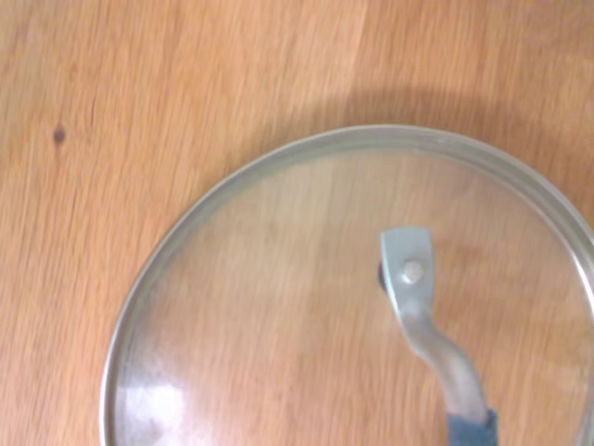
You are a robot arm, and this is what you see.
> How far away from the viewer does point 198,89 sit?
It's about 15.9 cm away.
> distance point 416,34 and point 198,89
About 6.8 cm apart.
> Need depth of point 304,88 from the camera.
Around 16.4 cm.
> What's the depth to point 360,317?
17.1 cm from the camera.
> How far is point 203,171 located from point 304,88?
Somewhere around 3.8 cm.
